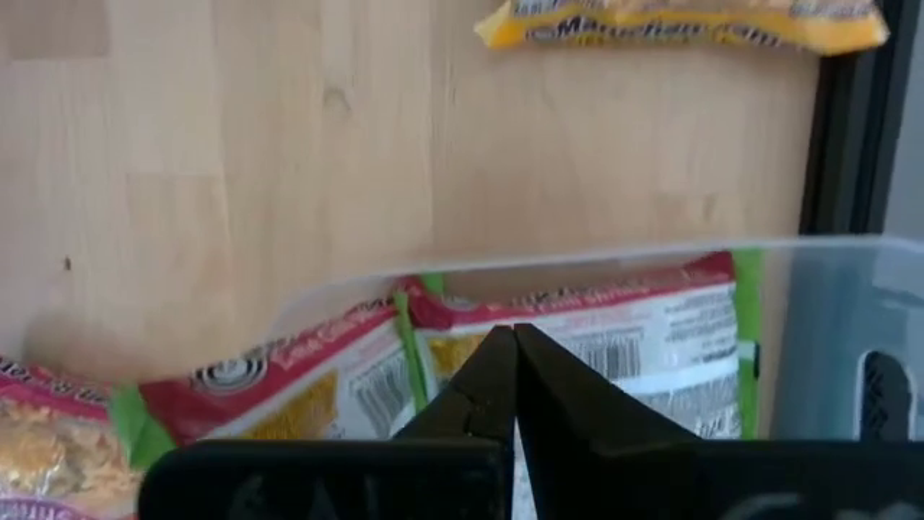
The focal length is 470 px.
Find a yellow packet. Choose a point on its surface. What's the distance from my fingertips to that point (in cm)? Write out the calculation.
Where the fingertips would meet: pixel (508, 343), depth ≈ 10.9 cm
Yellow packet: pixel (829, 28), depth ≈ 15.8 cm
Forward = object depth − fingertip depth = 15.8 − 10.9 = 4.9 cm
Right of the fingertips ≈ 11.5 cm
Down from the fingertips ≈ -9.9 cm
Total distance = √(forward² + right² + down²) = √(4.9² + 11.5² + (-9.9)²) = 15.9 cm
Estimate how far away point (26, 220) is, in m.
0.218
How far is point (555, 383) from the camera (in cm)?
7.4
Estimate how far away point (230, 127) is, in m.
0.205
